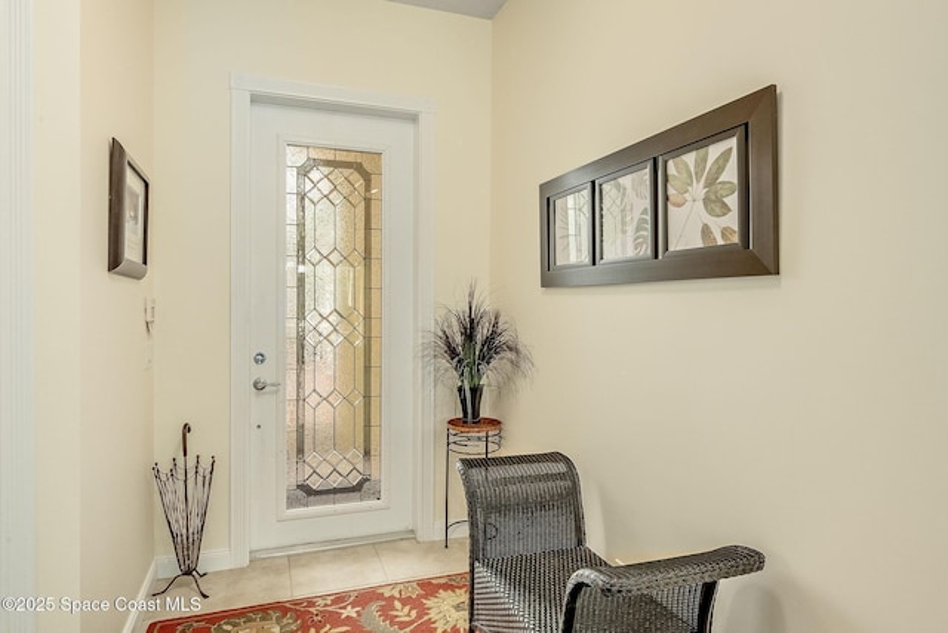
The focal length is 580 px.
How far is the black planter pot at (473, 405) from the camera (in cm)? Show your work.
Edge pixels: (471, 386), (471, 422)
Actual size ≈ 18.7 cm
Size in pixels = 422 - 386 = 36 px
Distance from the camera = focal length · actual size / size in pixels = 580 · 18.7 / 36 = 301.3 cm
